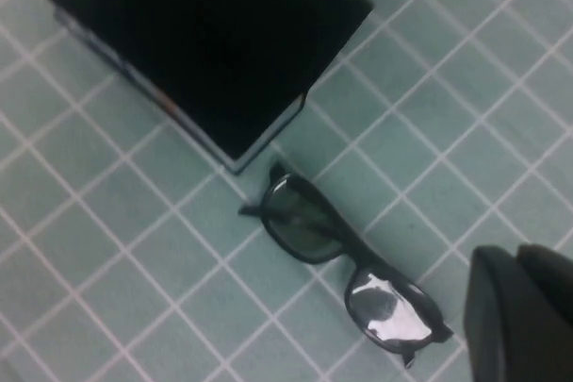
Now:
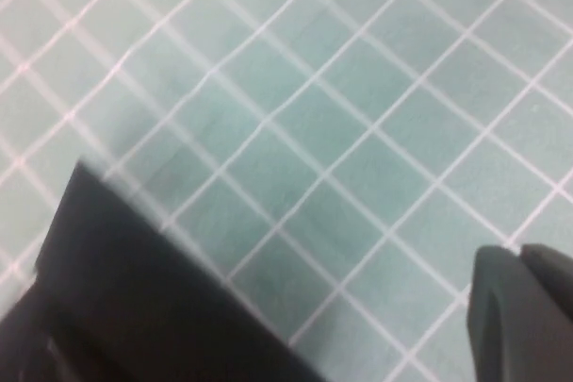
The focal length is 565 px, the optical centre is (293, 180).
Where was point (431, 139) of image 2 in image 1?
out of view
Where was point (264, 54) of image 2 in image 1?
out of view
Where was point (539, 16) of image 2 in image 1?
out of view
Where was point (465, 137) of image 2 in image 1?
out of view
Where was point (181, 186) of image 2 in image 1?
out of view
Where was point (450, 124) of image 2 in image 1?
out of view
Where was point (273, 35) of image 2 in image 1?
out of view
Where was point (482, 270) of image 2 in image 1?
on the gripper
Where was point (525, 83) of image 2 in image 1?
out of view
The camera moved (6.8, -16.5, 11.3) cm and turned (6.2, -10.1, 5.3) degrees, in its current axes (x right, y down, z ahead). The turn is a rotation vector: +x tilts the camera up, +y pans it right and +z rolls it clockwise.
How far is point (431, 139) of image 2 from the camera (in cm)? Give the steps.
In image 1: out of view, so can't triangulate
Depth by eye ≈ 31.7 cm
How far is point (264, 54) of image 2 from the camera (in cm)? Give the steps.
In image 1: out of view, so can't triangulate
Depth by eye ≈ 34.6 cm
